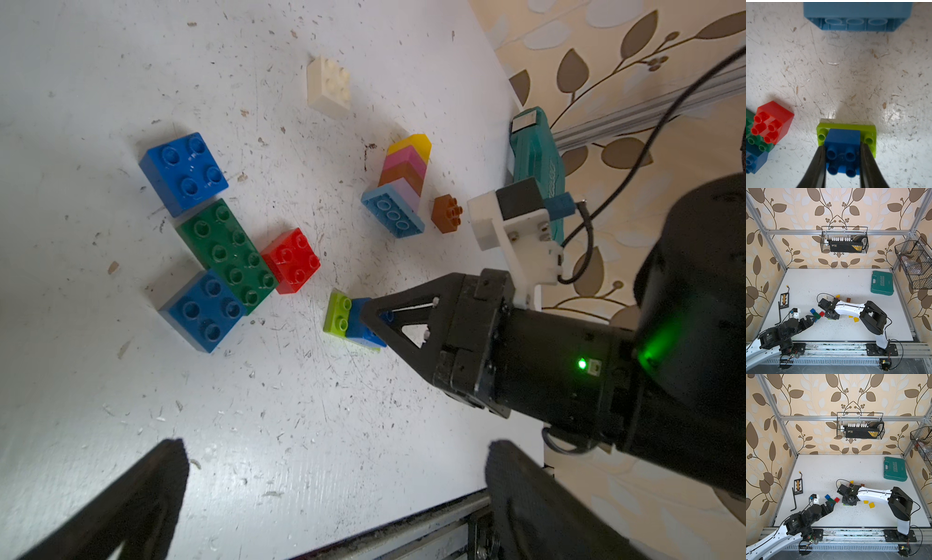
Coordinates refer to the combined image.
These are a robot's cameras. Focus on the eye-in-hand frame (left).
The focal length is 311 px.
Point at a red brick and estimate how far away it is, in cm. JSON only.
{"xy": [290, 259], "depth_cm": 20.5}
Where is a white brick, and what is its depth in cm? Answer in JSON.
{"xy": [328, 88], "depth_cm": 24.9}
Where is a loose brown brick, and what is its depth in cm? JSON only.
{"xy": [447, 214], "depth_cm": 37.5}
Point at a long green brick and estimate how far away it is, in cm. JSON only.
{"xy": [228, 254], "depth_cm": 18.9}
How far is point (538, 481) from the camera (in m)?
0.07
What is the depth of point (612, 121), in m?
0.71
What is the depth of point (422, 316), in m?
0.23
